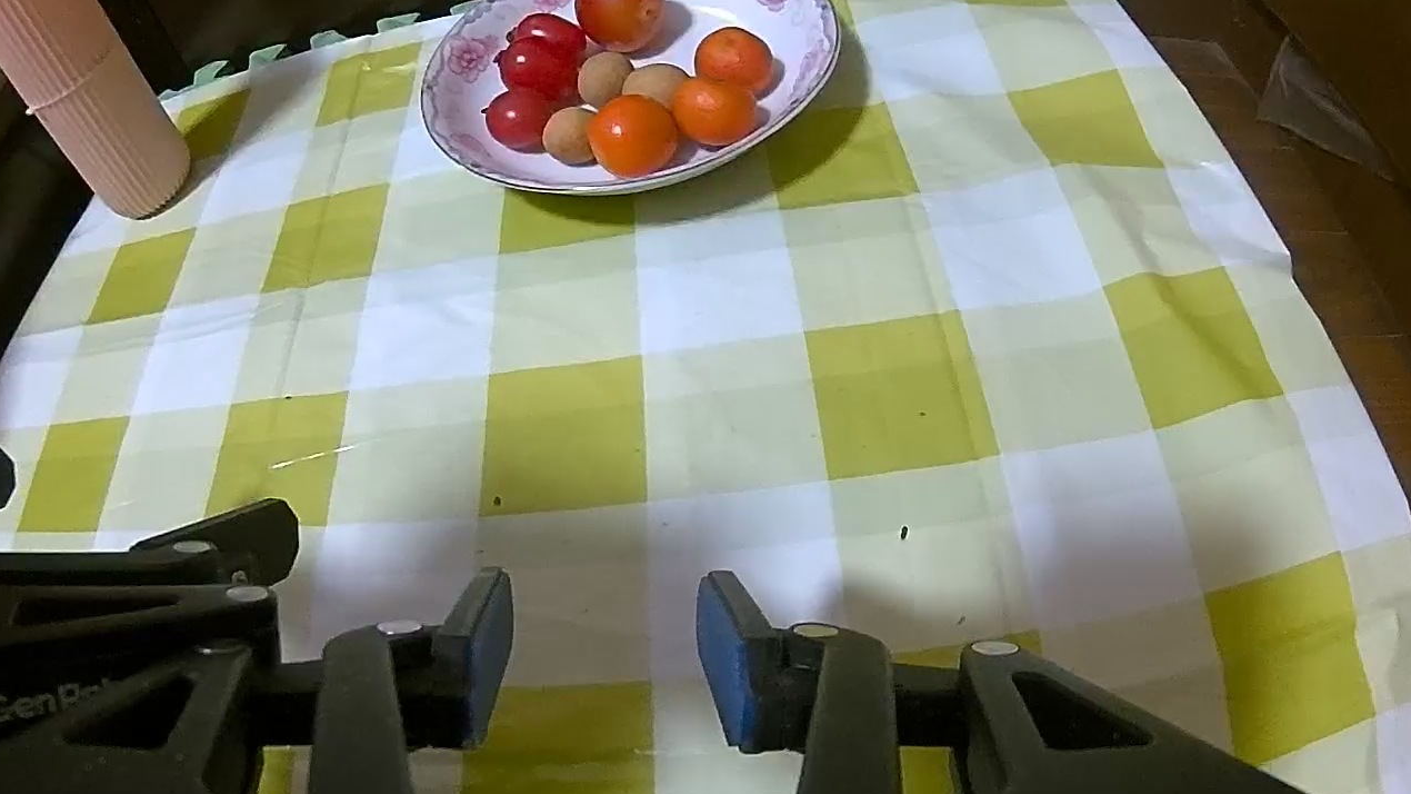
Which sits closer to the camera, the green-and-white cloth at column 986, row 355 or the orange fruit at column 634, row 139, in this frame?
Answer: green-and-white cloth
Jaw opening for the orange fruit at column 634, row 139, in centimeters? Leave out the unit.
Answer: 3.4
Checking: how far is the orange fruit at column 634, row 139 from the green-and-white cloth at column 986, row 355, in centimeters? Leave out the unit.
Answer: 14.9
